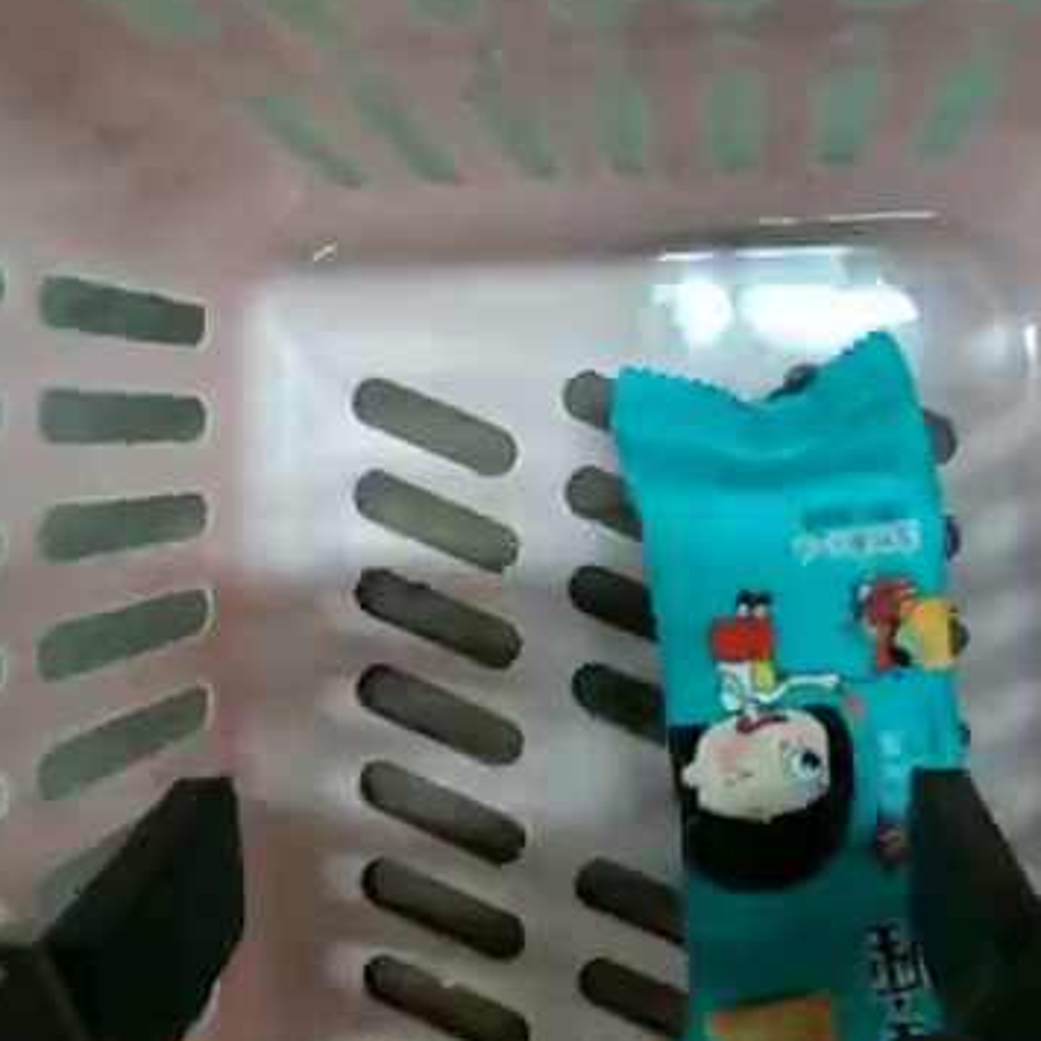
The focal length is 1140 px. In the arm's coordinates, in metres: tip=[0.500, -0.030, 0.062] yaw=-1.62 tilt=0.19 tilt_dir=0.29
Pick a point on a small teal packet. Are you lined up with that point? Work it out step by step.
Small teal packet: at (802, 699)
Spot straight below the gripper: (622, 695)
Error right in the picture ≈ 0.032 m
Error up in the picture ≈ 0.008 m
Picture right, in the arm's axes = (cos(yaw), sin(yaw)) = (cos(-1.62), sin(-1.62)) = (-0.049, -0.999)
Picture up, in the arm's axes = (-sin(yaw), cos(yaw)) = (0.999, -0.049)
Move = error right × picture right + error up × picture up = 0.032 × (-0.049, -0.999) + 0.008 × (0.999, -0.049) = (0.006, -0.032) m
Goal = tip + move = (0.500, -0.030) + (0.006, -0.032) = (0.506, -0.062) m
Distance to move = √(0.006² + (-0.032)²) = 0.033 m
Lined up (within 0.02 m)? 0.033 ≥ 0.02, so no
